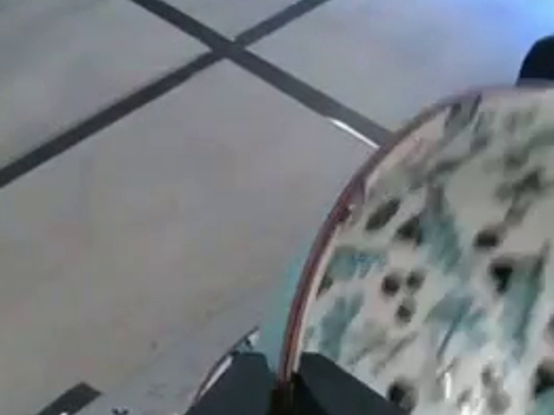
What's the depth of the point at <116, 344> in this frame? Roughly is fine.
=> 1.5 meters.
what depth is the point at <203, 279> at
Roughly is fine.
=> 1.6 meters.
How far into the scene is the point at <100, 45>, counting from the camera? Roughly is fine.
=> 2.4 meters.
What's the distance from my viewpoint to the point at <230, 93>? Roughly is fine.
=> 2.1 meters.
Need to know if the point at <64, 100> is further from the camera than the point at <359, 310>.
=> Yes.
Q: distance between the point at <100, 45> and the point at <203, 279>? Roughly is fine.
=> 1.1 meters.
